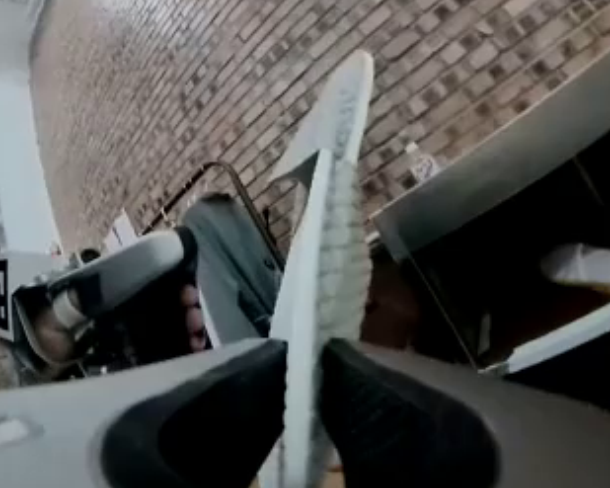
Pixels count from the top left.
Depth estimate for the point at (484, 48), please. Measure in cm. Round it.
Estimated at 62 centimeters.
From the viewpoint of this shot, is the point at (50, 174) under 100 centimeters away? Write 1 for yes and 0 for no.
0
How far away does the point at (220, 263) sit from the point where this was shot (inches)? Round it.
29 inches, roughly.
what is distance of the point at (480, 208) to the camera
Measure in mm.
It's roughly 347 millimeters from the lens.
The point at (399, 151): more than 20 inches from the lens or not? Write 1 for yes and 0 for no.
1
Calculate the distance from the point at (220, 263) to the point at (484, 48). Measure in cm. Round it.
91 centimeters or so.
